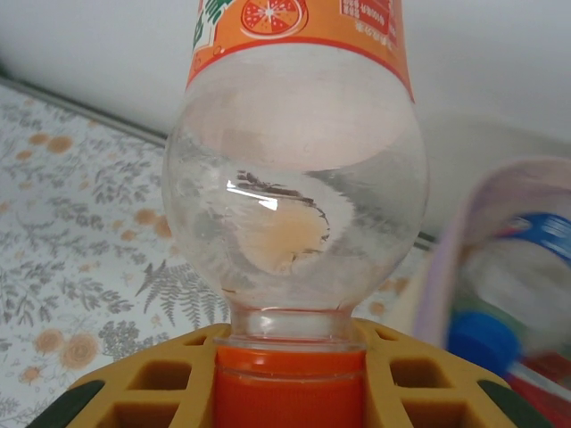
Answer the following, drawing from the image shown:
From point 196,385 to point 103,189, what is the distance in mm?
566

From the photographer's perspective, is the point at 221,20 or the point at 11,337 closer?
the point at 221,20

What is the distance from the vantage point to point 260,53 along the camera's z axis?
86 mm

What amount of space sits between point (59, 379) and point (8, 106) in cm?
51.8

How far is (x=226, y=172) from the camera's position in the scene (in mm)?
80

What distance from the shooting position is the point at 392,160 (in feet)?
0.283

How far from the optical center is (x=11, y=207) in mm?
526

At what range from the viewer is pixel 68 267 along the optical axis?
0.481 meters

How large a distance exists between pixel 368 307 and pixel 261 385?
43.6cm

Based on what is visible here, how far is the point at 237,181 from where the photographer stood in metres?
0.078

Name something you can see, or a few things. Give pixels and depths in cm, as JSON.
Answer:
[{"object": "blue-capped bottle", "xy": [486, 337], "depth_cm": 16.4}, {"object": "pink liner", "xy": [446, 268], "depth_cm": 18.3}]

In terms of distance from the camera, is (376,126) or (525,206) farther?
(525,206)

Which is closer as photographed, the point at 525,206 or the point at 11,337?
the point at 525,206

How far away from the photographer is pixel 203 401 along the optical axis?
5.9cm

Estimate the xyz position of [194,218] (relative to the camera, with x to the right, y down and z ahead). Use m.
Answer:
(-0.021, 0.001, 0.081)

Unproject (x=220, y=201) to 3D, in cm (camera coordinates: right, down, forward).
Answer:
(-1.5, -0.3, 7.8)

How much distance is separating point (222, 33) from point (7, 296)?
0.526 m

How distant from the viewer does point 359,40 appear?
8.8cm
